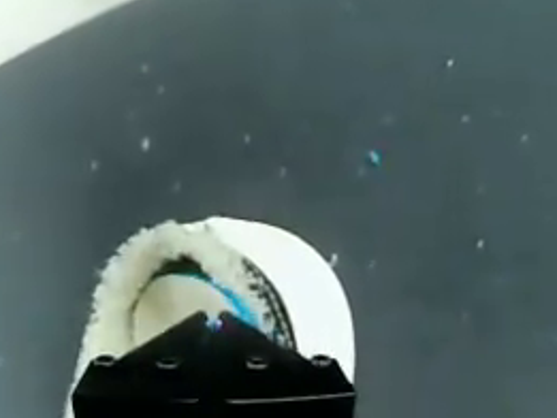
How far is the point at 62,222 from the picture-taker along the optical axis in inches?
7.35

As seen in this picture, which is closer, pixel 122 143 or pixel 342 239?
pixel 342 239

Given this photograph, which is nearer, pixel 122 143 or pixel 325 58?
pixel 325 58

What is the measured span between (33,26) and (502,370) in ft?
4.667

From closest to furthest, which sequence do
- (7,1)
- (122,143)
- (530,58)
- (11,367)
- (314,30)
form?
(530,58)
(314,30)
(122,143)
(11,367)
(7,1)

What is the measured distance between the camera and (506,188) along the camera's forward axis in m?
0.134

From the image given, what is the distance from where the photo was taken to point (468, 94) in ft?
0.445

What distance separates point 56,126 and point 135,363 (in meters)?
0.139

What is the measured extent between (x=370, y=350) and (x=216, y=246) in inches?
2.75

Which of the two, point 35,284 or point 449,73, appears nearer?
point 449,73

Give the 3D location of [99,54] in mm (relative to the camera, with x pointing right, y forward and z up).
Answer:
(-78, 178, 67)

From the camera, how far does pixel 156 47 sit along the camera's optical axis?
169 millimetres

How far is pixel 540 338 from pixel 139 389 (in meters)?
0.127

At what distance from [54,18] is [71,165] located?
120.1 cm

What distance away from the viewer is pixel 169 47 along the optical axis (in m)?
0.167

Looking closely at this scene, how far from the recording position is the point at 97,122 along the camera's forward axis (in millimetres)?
179

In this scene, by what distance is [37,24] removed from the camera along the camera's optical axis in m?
1.129

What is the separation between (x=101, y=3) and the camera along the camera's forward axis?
1051 mm

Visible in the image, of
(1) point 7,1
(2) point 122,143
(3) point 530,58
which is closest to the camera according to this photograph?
(3) point 530,58

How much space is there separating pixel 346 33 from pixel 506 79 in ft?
0.189

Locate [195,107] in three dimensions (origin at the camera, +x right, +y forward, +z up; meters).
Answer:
(-0.031, 0.165, 0.038)

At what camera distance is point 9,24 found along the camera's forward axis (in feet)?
3.844

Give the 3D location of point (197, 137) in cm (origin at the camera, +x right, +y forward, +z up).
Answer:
(-3.0, 16.5, 2.7)
